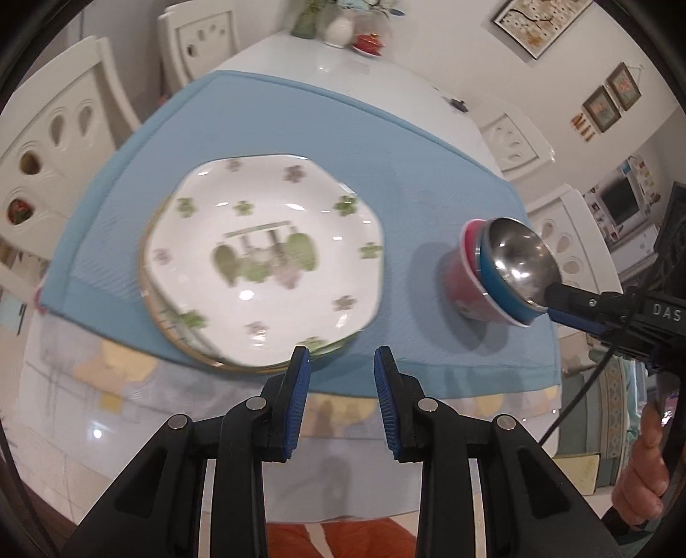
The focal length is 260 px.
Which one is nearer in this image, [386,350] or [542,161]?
[386,350]

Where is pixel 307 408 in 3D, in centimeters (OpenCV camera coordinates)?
(-2.4, 9.4, 18.3)

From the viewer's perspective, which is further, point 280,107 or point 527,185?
point 527,185

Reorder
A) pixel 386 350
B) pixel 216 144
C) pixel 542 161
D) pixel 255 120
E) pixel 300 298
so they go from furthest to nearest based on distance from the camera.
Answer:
pixel 542 161
pixel 255 120
pixel 216 144
pixel 300 298
pixel 386 350

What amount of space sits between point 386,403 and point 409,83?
2.969 ft

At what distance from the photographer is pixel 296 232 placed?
21.6 centimetres

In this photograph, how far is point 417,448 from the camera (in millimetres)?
62

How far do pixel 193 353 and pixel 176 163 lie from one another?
8.06 inches

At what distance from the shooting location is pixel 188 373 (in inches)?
6.27

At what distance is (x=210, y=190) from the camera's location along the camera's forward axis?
0.183 m

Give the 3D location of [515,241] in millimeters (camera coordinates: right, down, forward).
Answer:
(188, -47, 228)

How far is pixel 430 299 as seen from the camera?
10.44 inches

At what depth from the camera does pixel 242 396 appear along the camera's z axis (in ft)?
0.553

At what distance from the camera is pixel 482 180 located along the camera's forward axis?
0.447m

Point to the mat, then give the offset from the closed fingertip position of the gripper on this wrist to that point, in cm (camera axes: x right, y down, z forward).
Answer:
(386, 150), offset (7.2, -23.9, 22.3)

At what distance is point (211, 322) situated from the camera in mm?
147

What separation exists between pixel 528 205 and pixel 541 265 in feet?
1.487

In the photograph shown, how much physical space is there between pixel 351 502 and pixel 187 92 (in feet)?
1.800
